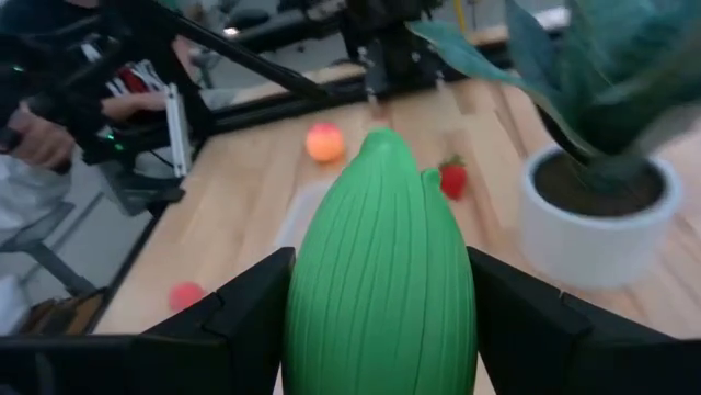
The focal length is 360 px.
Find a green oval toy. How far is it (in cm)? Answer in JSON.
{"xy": [380, 340], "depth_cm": 7.1}
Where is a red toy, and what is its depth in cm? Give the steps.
Position in the image: (454, 175)
Endpoints: (451, 159), (456, 200)
Apparent size = √((456 − 451)² + (200 − 159)²) = 41 px
Real size ≈ 4.4 cm
Distance from the camera = focal length × real size ÷ apparent size = 360 × 4.4 ÷ 41 = 38.6 cm
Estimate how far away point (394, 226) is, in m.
0.078
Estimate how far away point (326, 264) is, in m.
0.078
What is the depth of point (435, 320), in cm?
7.3
